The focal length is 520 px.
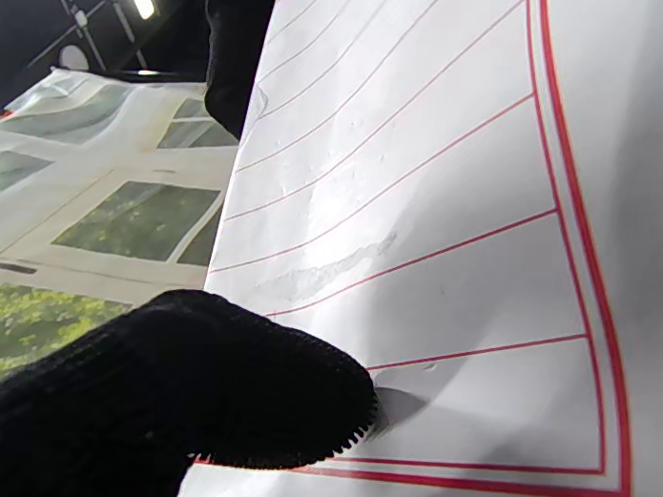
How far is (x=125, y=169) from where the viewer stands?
0.91 m

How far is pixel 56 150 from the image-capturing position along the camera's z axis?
0.98 m

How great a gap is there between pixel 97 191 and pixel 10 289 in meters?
0.22

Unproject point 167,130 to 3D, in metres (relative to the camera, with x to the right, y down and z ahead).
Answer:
(-0.298, -0.216, 1.009)

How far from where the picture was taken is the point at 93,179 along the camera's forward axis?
0.89 m

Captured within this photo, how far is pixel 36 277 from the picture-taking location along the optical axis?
0.71 meters

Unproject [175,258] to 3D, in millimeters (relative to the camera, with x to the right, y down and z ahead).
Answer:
(-206, 14, 722)

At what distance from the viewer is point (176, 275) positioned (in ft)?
2.29

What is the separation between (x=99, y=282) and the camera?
69.6 centimetres

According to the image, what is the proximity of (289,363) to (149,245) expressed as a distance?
2.329 ft

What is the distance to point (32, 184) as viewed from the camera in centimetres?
89.7

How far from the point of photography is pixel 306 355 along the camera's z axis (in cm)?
8.4

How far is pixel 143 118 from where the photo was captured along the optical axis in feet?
3.45

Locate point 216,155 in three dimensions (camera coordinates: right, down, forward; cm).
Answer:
(-19.3, -15.6, 92.1)
